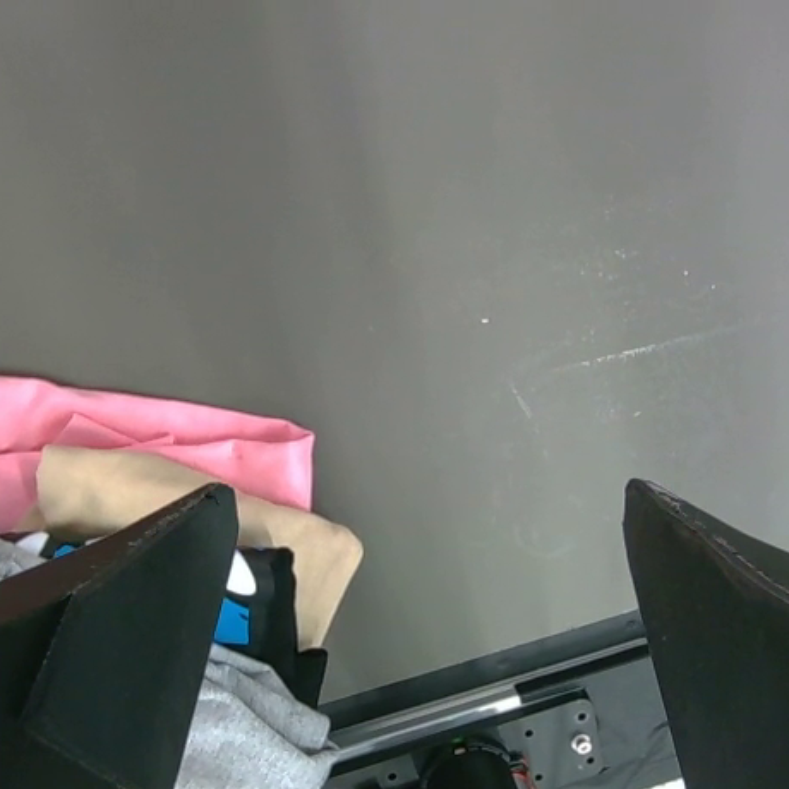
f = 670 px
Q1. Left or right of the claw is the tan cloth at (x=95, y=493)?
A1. Left.

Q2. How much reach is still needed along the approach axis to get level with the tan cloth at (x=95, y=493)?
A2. 10.1 cm.

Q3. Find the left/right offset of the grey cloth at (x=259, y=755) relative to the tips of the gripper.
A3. Left 7.8 cm.

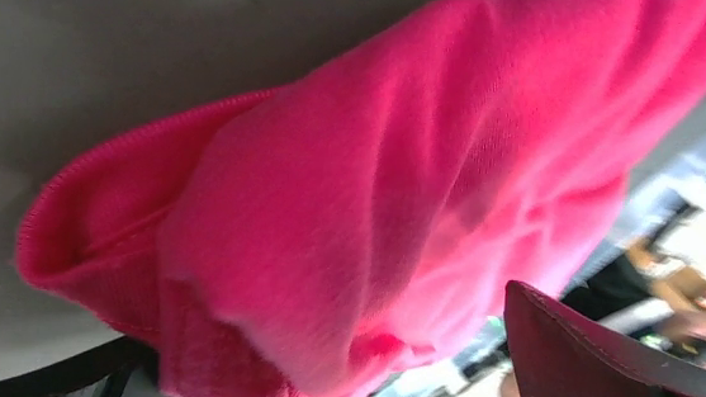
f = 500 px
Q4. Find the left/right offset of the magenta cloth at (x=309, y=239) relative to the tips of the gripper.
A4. Left 0.9 cm.

